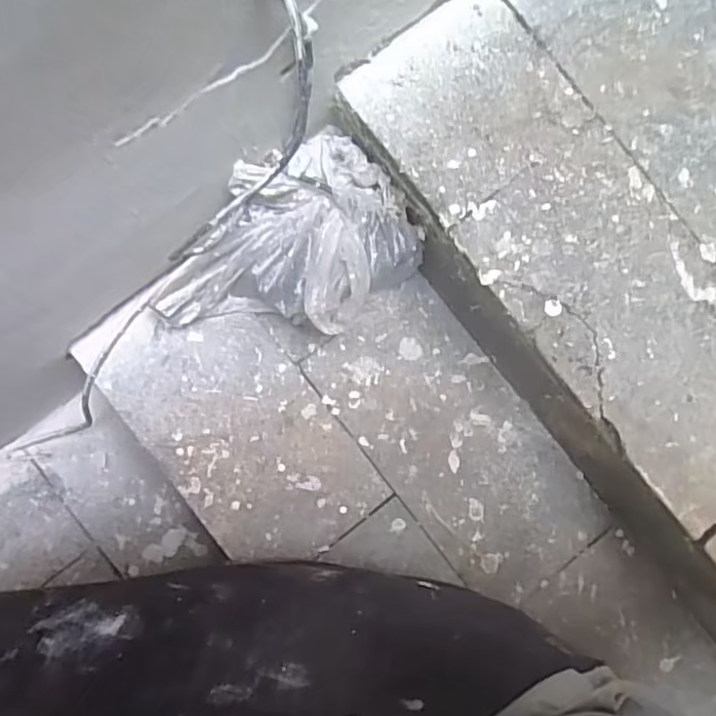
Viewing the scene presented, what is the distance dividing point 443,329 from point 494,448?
123mm

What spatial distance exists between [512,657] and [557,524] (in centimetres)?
19.1

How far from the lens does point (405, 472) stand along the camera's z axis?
583mm

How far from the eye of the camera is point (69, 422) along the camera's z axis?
67.6cm

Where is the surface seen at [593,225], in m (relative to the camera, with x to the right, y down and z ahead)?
(0.183, -0.103, 0.485)

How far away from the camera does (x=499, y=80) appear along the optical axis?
1.613 ft

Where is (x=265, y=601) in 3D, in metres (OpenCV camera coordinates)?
(-0.066, 0.173, 0.442)

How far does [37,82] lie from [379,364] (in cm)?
37.3

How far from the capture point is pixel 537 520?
58.6 centimetres

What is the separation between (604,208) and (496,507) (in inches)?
11.11

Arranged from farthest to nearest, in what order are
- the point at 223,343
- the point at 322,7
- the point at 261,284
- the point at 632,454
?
the point at 223,343, the point at 261,284, the point at 632,454, the point at 322,7

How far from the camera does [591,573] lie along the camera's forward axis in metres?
0.584

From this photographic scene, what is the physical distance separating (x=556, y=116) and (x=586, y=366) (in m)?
0.199

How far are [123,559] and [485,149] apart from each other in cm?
56.3

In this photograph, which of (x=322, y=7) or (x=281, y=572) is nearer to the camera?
(x=322, y=7)

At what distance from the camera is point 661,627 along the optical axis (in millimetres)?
584

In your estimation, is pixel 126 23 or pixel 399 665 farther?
pixel 399 665

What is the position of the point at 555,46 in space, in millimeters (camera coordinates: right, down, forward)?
(158, -249, 498)

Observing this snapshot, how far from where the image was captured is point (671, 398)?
0.476 metres

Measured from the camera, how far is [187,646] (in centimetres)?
41.7

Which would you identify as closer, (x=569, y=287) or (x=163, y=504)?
(x=569, y=287)

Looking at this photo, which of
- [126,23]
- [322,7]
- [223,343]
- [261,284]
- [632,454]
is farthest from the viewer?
[223,343]

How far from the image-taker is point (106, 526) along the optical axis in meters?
0.686
